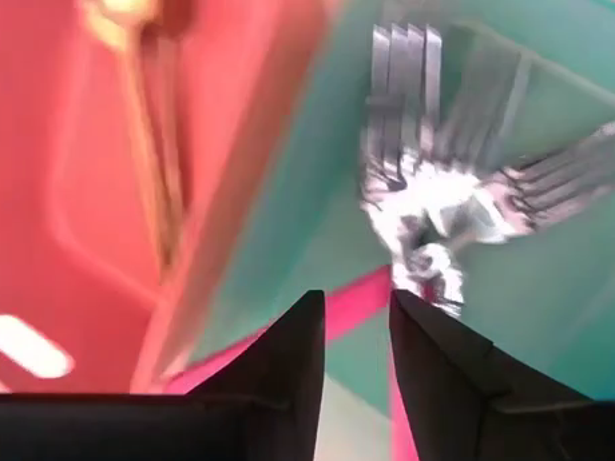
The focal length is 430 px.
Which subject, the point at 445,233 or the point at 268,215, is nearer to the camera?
the point at 445,233

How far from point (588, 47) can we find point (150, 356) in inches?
7.01

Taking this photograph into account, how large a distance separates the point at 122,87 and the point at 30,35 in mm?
42

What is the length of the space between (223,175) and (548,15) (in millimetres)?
122

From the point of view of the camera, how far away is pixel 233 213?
14.6cm

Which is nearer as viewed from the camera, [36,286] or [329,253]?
[329,253]

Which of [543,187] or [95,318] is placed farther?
[95,318]

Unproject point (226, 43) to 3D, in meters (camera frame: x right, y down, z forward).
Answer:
(-0.034, -0.079, 0.183)

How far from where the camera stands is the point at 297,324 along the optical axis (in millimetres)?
82

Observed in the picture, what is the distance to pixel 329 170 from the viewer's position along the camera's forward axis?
7.28 inches

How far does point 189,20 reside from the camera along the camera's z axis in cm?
18.5

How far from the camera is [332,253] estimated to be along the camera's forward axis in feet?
0.642

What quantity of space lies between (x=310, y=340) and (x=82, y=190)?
0.205 meters

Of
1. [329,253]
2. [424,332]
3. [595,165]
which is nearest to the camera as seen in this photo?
[424,332]

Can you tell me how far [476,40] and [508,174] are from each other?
1.94 inches

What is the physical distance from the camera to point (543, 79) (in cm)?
14.8

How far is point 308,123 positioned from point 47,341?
157 mm

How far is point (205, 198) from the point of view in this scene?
120mm

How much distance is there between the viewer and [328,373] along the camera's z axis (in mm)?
215

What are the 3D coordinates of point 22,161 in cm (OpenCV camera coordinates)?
(-14.6, -3.6, 22.2)

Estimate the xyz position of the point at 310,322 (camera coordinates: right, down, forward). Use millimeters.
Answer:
(1, 18, 83)

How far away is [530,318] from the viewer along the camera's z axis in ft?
0.566

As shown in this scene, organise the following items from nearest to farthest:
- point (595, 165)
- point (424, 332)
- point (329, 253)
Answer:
point (424, 332)
point (595, 165)
point (329, 253)
